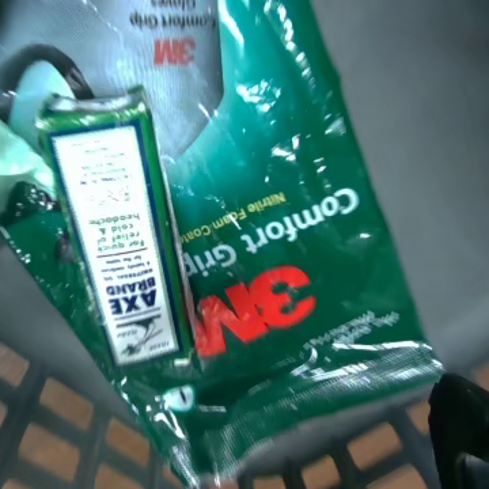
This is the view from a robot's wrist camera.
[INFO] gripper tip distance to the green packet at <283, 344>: 10.2 centimeters
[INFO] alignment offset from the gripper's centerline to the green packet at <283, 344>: right by 3.4 centimeters / down by 5.0 centimeters
